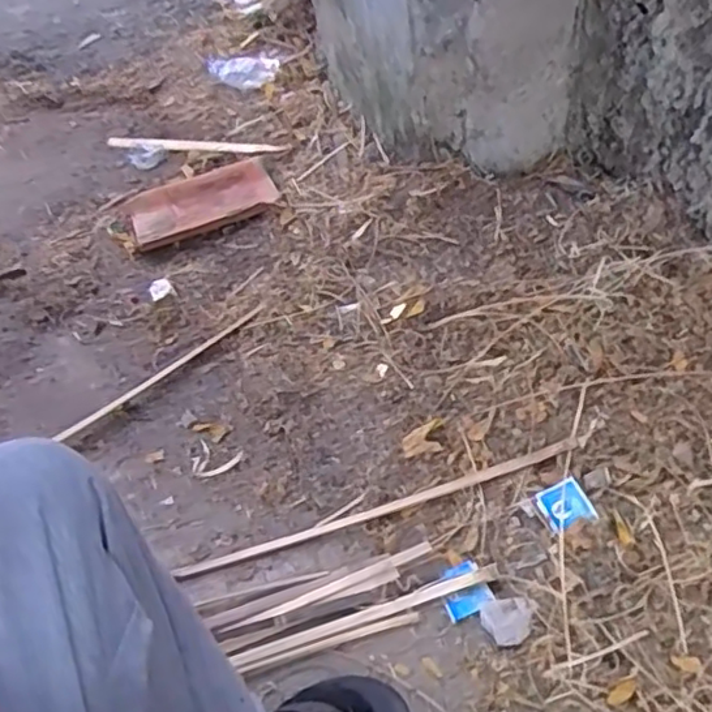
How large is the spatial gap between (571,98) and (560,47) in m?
0.10

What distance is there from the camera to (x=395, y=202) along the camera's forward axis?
4.478 ft

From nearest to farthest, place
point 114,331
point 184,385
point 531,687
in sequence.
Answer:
point 531,687 < point 184,385 < point 114,331

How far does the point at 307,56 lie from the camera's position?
181.6cm

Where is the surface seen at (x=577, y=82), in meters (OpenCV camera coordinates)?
(0.383, -0.474, 1.291)

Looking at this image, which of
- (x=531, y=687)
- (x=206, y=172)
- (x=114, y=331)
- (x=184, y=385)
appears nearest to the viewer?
(x=531, y=687)

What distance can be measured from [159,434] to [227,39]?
1.23 meters

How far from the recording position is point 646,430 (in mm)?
1001

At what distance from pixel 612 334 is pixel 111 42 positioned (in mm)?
1592

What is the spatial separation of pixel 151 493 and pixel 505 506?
1.643 ft

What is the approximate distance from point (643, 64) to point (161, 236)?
901 millimetres

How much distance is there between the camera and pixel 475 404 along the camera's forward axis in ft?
3.55

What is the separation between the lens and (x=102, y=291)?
54.66 inches

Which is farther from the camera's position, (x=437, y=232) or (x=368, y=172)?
(x=368, y=172)

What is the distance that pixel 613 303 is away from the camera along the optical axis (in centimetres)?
111.3

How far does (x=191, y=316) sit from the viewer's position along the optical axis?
132.3 cm

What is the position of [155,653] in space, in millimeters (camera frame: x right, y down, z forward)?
(-142, 211, 526)

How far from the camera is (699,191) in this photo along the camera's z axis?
45.07 inches

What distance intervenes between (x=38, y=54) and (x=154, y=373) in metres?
1.30

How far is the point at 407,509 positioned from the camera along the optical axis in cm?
100.2

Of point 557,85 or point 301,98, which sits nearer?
point 557,85

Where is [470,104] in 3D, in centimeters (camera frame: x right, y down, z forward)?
(19.2, -42.3, 125.3)

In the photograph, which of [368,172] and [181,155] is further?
[181,155]
